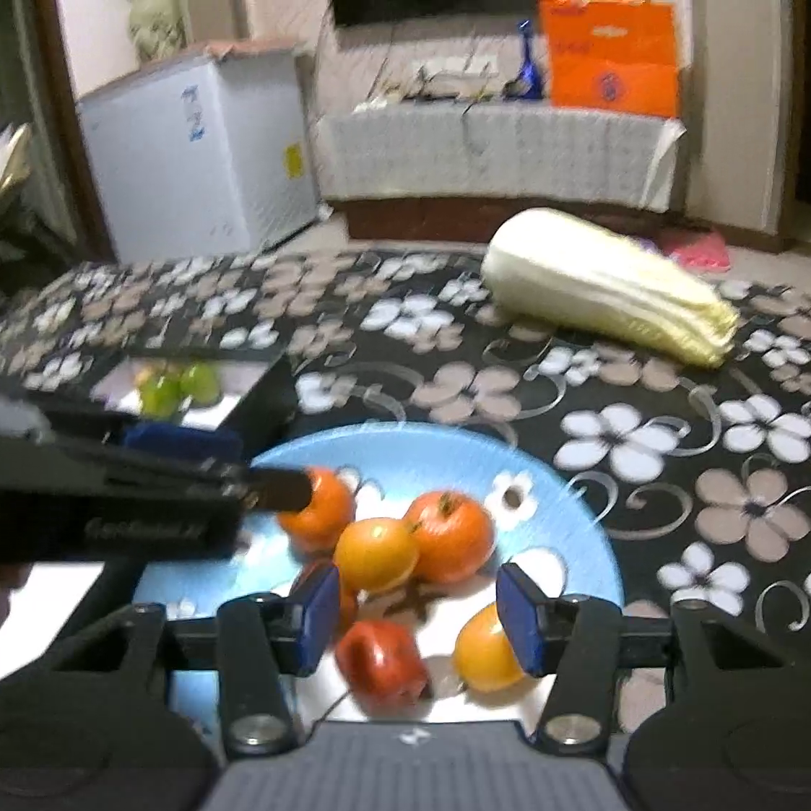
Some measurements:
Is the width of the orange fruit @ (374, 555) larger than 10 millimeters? yes
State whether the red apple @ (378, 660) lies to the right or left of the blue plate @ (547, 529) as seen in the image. left
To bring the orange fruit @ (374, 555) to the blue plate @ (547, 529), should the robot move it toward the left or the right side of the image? right
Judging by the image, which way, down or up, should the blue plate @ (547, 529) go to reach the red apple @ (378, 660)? down
